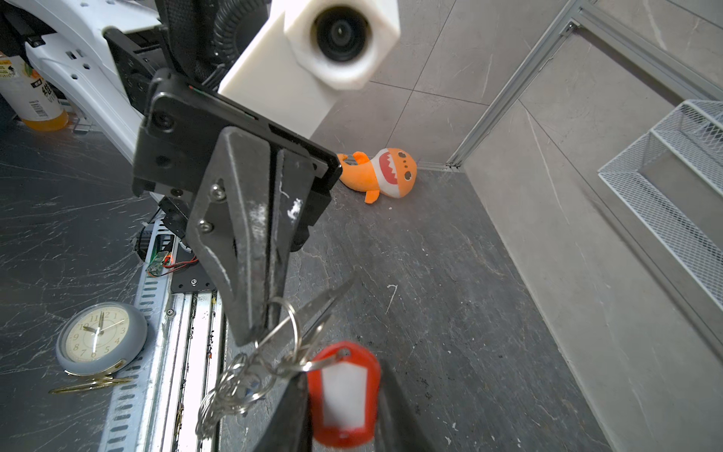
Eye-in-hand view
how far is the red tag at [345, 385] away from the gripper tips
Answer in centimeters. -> 2.5 centimetres.
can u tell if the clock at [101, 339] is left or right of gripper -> Left.
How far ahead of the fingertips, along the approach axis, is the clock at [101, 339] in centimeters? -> 17.3 centimetres.
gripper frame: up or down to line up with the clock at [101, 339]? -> Down.
